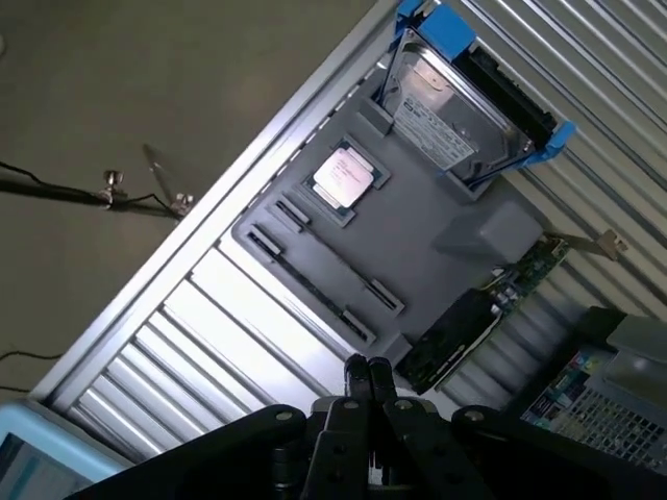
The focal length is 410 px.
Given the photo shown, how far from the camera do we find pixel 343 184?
0.355 metres

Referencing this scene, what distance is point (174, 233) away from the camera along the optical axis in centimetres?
37.3

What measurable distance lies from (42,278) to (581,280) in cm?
140.0

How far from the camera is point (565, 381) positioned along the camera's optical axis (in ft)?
1.143

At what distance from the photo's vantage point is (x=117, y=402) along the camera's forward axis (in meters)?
0.376

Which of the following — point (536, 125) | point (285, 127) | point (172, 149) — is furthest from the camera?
point (172, 149)

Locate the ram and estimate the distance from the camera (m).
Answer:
(313, 290), 0.363 m

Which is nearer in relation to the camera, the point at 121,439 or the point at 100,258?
the point at 121,439

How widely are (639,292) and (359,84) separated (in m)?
0.323

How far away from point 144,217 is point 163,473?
4.173ft

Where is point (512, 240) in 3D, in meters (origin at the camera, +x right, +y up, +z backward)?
(0.102, 0.008, -0.234)

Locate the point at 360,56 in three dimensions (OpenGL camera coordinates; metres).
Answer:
(0.025, 0.182, -0.375)

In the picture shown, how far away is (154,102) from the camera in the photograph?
1.185m

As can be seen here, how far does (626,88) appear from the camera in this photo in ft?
1.235

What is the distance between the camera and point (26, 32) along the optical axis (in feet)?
3.918

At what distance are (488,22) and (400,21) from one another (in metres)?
0.202

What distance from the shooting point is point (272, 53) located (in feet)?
3.887

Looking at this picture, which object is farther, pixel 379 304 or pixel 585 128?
pixel 585 128
